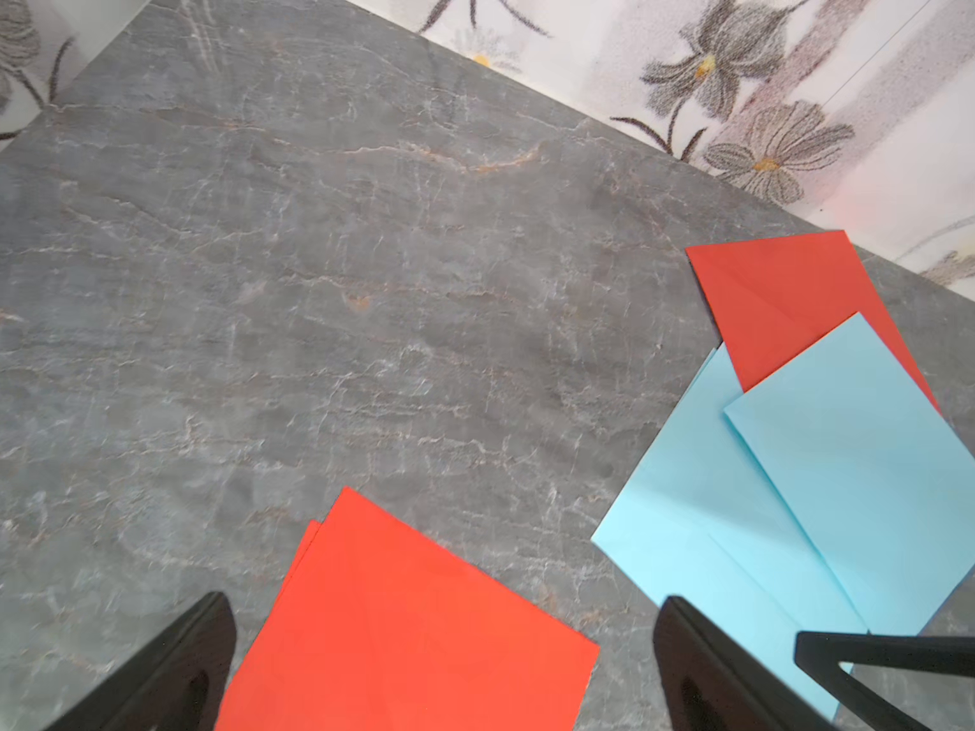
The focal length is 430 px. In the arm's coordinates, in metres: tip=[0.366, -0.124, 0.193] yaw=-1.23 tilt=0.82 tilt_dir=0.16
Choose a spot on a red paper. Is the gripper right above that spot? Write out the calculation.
Red paper: at (408, 665)
Where the gripper would land: (382, 569)
Error right in the image ≈ 0.017 m
Error up in the image ≈ -0.051 m
Image right, in the arm's axes = (cos(yaw), sin(yaw)) = (cos(-1.23), sin(-1.23)) = (0.334, -0.942)
Image up, in the arm's axes = (-sin(yaw), cos(yaw)) = (0.942, 0.334)
Move = error right × image right + error up × image up = 0.017 × (0.334, -0.942) + (-0.051) × (0.942, 0.334) = (-0.042, -0.033) m
New position = tip + move = (0.366, -0.124) + (-0.042, -0.033) = (0.324, -0.157) m
Distance to move = √((-0.042)² + (-0.033)²) = 0.053 m
Lined up (within 0.02 m)? 0.053 ≥ 0.02, so no
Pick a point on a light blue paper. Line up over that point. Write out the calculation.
Light blue paper: at (901, 511)
Where the gripper would land: (382, 569)
Error right in the image ≈ 0.405 m
Error up in the image ≈ 0.035 m
Image right, in the arm's axes = (cos(yaw), sin(yaw)) = (cos(-1.23), sin(-1.23)) = (0.334, -0.942)
Image up, in the arm's axes = (-sin(yaw), cos(yaw)) = (0.942, 0.334)
Move = error right × image right + error up × image up = 0.405 × (0.334, -0.942) + 0.035 × (0.942, 0.334) = (0.168, -0.370) m
New position = tip + move = (0.366, -0.124) + (0.168, -0.370) = (0.534, -0.494) m
Distance to move = √(0.168² + (-0.370)²) = 0.406 m
Lined up before the move (within 0.02 m)? 0.406 ≥ 0.02, so no
